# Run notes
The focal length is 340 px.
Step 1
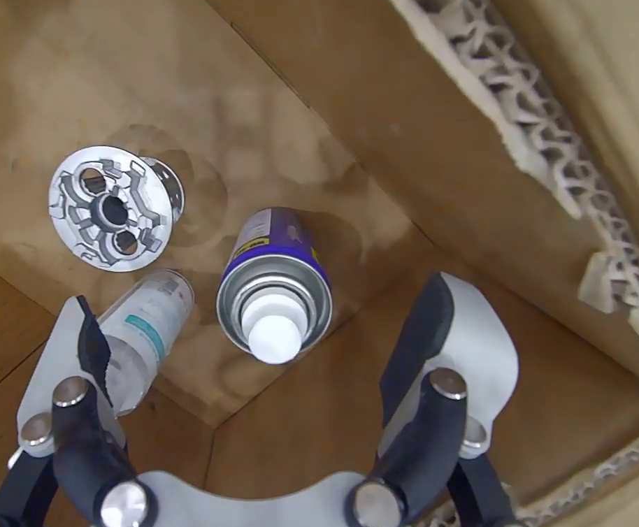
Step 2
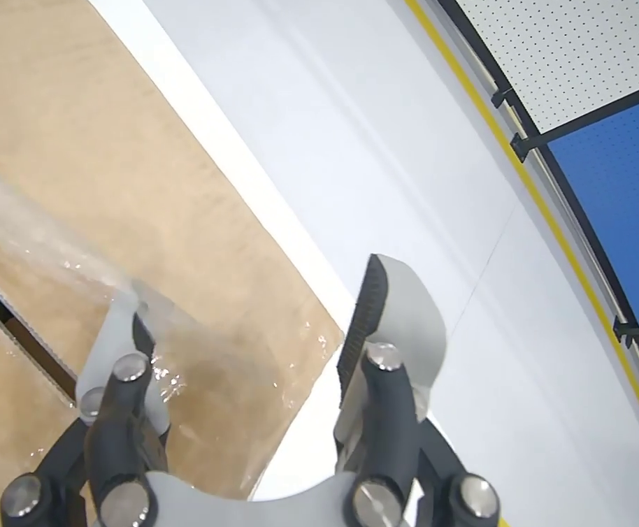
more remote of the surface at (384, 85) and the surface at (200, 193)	the surface at (384, 85)
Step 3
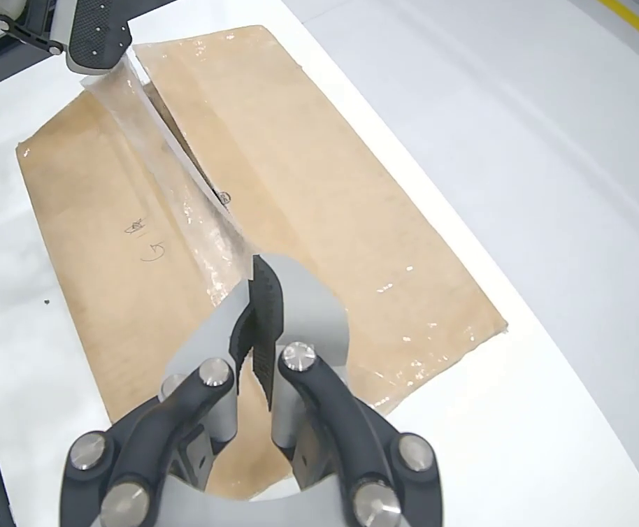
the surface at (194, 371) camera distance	3.1 inches
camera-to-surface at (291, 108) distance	10.0 inches
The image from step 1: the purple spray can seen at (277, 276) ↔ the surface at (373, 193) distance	4.6 inches
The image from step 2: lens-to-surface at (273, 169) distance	41.8 inches
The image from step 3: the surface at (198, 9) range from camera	20.4 inches
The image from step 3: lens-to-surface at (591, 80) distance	51.0 inches
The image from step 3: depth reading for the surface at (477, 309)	8.6 inches
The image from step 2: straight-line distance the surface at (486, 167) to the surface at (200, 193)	69.5 inches
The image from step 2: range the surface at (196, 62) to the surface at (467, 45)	55.7 inches
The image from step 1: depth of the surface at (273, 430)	8.4 inches
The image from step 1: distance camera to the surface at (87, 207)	5.7 inches
